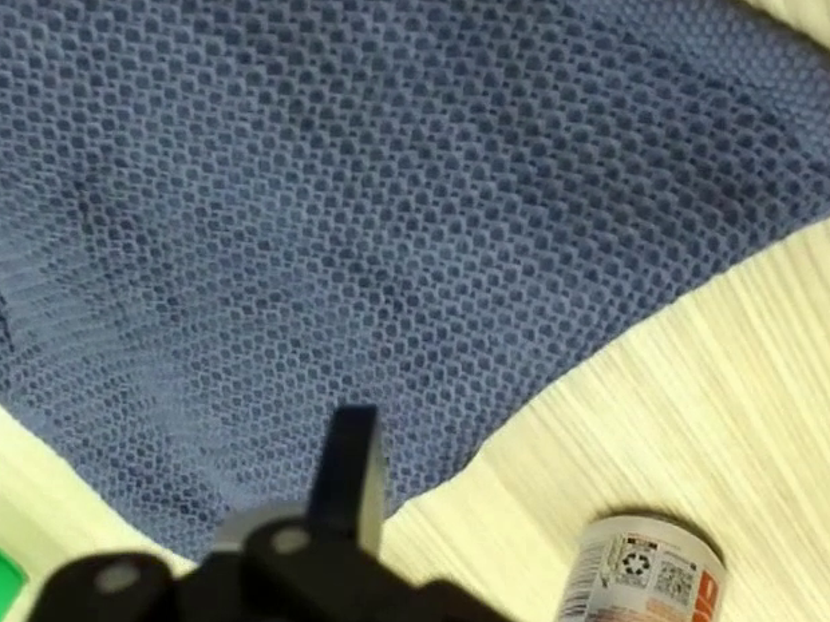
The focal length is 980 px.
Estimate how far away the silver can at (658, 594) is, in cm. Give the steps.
Actual size ~ 5.3 cm
Opposite edges: (568, 578), (719, 605)
Size in pixels = sqrt((719 - 568)**2 + (605 - 578)**2) = 153 px
Distance = focal length * actual size / size in pixels = 980 * 5.3 / 153 = 33.9 cm
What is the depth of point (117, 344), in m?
0.345
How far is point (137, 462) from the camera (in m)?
0.387
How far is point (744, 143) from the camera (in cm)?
23.7
